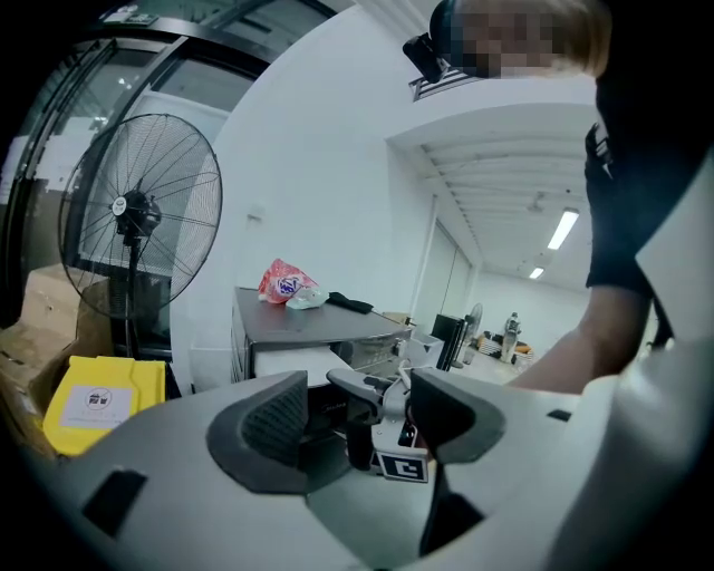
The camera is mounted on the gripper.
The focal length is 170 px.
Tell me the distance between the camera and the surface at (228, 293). 833mm.
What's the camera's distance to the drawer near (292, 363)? 305mm.
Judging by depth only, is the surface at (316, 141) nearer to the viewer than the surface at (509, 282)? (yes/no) Yes.
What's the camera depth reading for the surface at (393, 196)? 1589mm.
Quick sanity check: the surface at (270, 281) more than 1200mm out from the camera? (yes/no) No.
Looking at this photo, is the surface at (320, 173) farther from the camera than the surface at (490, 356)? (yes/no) No.
